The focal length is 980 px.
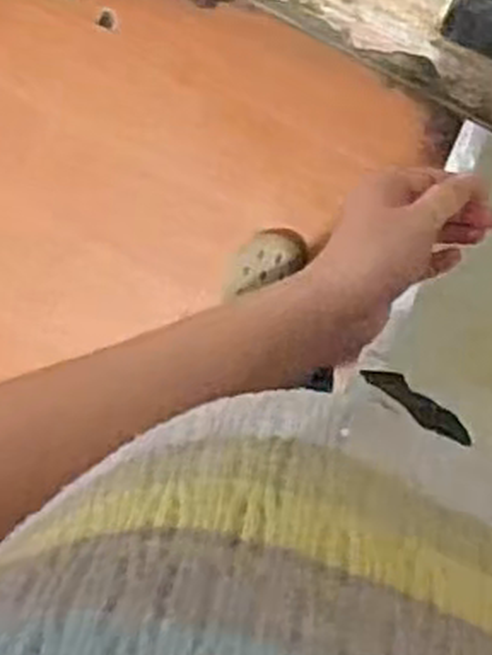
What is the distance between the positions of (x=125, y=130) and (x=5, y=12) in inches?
9.40

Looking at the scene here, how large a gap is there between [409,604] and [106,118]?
4.233ft

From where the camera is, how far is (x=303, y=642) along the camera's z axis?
265mm

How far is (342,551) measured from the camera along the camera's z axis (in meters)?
0.29

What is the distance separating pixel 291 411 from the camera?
13.23 inches

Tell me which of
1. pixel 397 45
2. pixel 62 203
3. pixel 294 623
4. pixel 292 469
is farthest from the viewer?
pixel 62 203

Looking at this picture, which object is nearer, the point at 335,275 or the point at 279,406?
the point at 279,406

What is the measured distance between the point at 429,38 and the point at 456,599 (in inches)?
19.03

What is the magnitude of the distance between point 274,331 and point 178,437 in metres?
0.16

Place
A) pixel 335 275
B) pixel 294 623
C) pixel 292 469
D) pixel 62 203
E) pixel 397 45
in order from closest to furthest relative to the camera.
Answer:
1. pixel 294 623
2. pixel 292 469
3. pixel 335 275
4. pixel 397 45
5. pixel 62 203

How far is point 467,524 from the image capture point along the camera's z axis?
31.5 cm

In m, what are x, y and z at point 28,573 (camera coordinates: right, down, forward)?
(-0.057, 0.064, 0.284)

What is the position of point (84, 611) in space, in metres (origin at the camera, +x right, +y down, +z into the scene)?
(-0.039, 0.070, 0.267)

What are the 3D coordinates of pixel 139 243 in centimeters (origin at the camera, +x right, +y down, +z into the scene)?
(-16.5, -13.5, 156.2)

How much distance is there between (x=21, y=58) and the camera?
1.45 metres

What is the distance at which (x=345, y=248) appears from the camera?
0.49 m

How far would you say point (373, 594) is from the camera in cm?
28.2

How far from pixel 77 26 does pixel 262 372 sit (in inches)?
41.79

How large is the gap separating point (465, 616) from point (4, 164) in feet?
4.45

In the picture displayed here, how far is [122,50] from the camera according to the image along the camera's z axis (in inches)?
56.32

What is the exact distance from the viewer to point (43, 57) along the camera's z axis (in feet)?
4.73

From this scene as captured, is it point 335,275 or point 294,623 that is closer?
point 294,623

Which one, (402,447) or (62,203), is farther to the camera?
(62,203)
